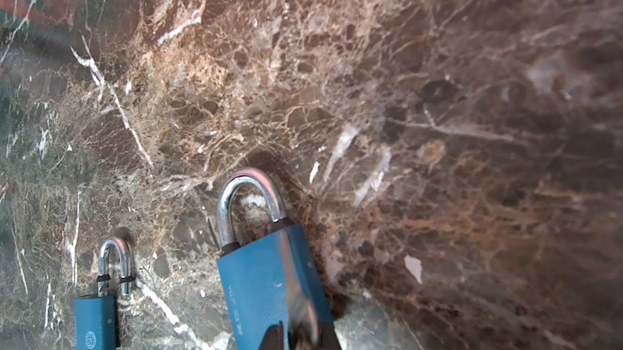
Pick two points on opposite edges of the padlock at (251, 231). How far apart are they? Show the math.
Real span ≈ 6.0 cm
Edge pixels: (233, 175), (281, 321)
Apparent span = sqrt((281 - 233)^2 + (321 - 175)^2) = 154 px
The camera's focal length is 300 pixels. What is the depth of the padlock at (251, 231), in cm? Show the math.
Distance from the camera = focal length * real span / apparent span = 300 * 6.0 / 154 = 11.7 cm
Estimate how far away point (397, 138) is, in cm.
10.7
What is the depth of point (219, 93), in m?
0.160
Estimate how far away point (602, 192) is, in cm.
7.8
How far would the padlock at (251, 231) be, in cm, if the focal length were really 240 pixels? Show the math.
Distance from the camera = focal length * real span / apparent span = 240 * 6.0 / 154 = 9.4 cm
